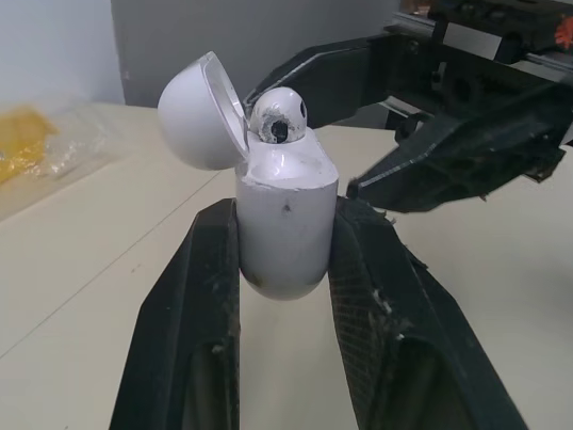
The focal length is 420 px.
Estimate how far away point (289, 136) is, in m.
0.08
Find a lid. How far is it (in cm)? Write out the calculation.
Pixel: (200, 112)
Edges: (180, 73), (224, 168)
Size in pixels = sqrt((224 - 180)^2 + (168 - 73)^2) = 105 px
Actual size: about 2.1 cm
Depth = focal length * actual size / size in pixels = 420 * 2.1 / 105 = 8.4 cm
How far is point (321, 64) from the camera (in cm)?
12.4
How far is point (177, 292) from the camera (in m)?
0.07
